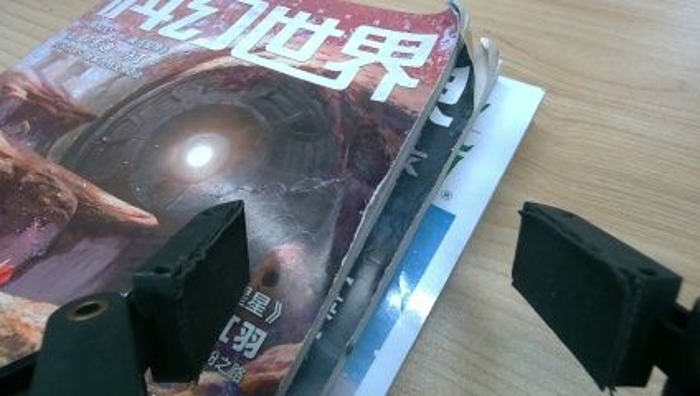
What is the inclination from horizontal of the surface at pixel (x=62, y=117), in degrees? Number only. 1
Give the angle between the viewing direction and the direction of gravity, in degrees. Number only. 31
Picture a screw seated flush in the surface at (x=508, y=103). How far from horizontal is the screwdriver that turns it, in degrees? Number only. 89
